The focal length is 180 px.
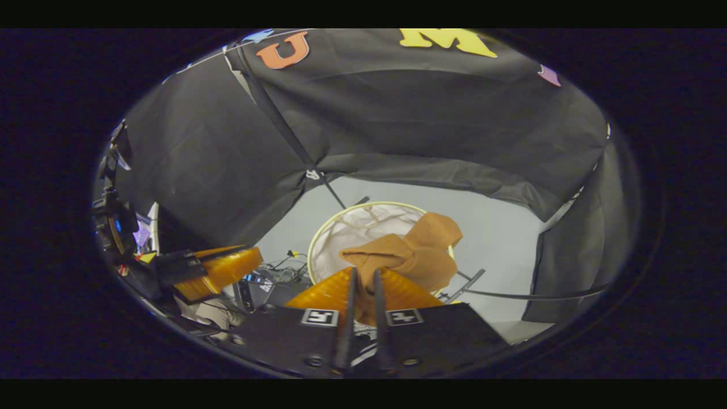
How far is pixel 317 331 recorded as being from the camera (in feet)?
0.17

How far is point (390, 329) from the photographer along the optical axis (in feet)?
0.18

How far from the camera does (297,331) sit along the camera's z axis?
0.05 m

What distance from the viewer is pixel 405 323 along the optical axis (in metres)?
0.06

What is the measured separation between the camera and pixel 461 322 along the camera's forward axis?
5.1cm

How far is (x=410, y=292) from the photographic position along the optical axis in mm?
95

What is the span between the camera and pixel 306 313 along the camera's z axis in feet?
0.21

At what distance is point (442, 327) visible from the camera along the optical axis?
0.165 feet
